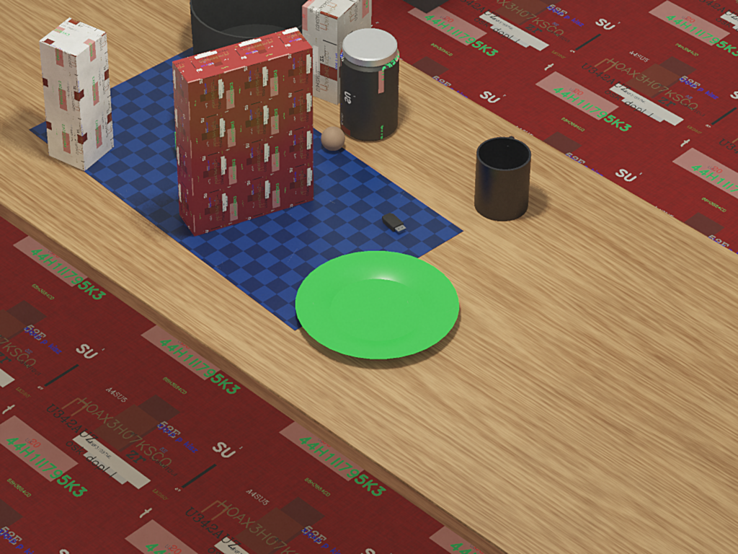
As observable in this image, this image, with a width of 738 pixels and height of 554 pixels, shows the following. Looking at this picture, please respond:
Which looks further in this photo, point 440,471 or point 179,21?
point 179,21

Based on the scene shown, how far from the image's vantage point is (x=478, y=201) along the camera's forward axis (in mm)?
3892

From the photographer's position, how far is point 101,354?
4.594 m

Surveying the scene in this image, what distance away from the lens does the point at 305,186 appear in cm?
389.5

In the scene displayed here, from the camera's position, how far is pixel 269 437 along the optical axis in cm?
444.3

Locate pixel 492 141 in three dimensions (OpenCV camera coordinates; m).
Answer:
(0.180, -0.198, 3.885)

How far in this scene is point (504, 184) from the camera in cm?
384.4

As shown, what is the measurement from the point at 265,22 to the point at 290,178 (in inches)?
18.11

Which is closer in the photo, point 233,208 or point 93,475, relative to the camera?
point 233,208

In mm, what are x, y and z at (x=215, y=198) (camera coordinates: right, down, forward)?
(-220, -112, 3829)

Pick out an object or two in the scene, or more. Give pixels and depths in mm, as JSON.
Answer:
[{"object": "box", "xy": [76, 93], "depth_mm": 3876}, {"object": "mug", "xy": [502, 179], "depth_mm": 3838}]

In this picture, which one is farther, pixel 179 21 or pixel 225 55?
pixel 179 21

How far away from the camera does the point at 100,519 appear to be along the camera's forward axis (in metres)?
4.295

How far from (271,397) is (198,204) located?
13.85 inches

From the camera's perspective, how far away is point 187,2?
430.3cm

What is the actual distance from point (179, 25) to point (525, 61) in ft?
3.841

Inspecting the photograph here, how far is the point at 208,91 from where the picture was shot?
3.702 metres

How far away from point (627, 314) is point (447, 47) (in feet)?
5.386
